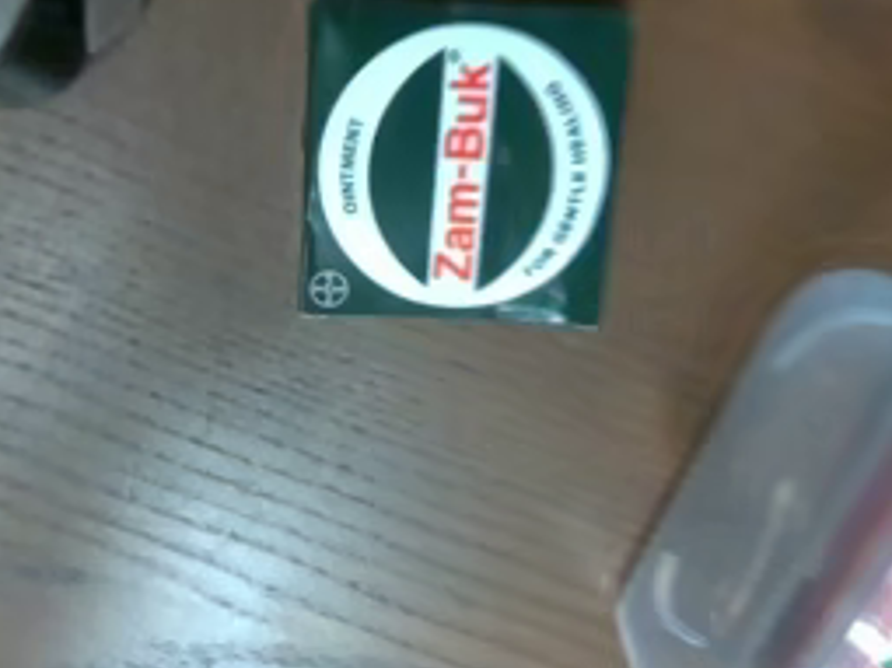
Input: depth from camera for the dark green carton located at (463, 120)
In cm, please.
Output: It's roughly 21.5 cm from the lens.
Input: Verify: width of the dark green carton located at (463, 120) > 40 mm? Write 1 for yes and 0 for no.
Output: 1
